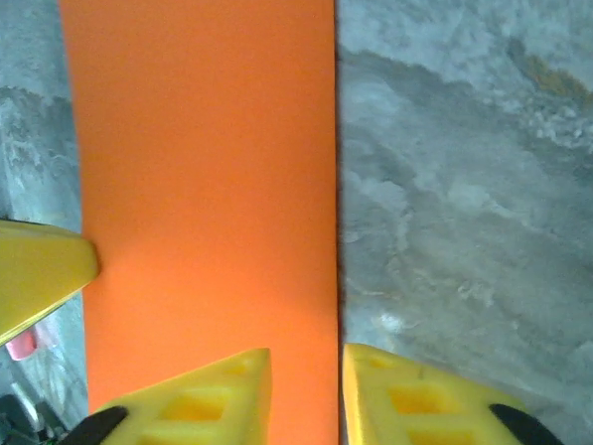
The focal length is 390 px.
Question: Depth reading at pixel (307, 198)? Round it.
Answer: 4 inches

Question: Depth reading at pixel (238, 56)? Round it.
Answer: 4 inches

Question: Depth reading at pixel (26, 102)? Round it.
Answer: 11 inches

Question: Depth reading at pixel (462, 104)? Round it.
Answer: 3 inches

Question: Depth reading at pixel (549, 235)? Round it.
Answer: 3 inches

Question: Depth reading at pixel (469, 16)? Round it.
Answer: 3 inches

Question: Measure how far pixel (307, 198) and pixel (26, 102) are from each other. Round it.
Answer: 11 inches

